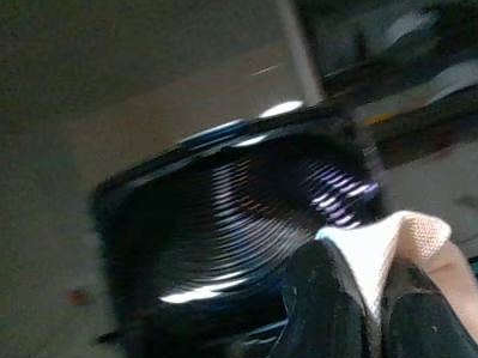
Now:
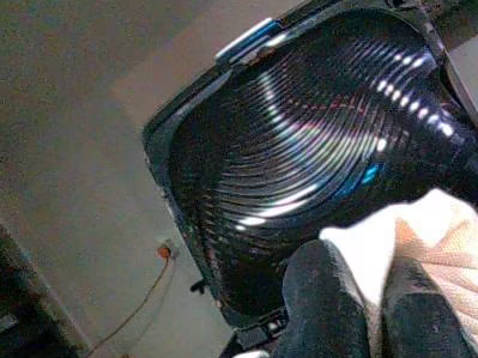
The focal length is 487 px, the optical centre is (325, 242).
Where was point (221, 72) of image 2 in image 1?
[183, 156]
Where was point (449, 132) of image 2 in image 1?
hidden
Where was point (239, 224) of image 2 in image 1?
[169, 297]
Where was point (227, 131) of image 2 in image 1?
[178, 209]
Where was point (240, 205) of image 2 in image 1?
[174, 279]
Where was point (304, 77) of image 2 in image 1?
[261, 178]
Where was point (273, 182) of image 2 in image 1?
[213, 269]
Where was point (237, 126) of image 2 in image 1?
[189, 207]
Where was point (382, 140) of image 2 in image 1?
hidden
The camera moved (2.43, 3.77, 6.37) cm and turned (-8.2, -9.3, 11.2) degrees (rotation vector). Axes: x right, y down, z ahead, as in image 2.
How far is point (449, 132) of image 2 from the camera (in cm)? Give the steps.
Match in image 1: hidden, so can't triangulate
Depth by eye: about 67.3 cm
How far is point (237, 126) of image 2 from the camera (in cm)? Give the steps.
Match in image 1: (189, 207)
Lens distortion: small
Corrected for the turn = (189, 207) rotated by (8.2, 9.3, -11.2) degrees = (258, 158)
Parallax in y = 158 - 126 = 32 px
Pixels from centre = 158 - 242 = -84 px
Depth = (focal length * move down - pixels from centre * move ahead) / parallax = (487 * 3.77 - (-84) * 6.37) / 32 = (1835.99 - (-535.08)) / 32 = 2371.07 / 32 = 74.1 cm
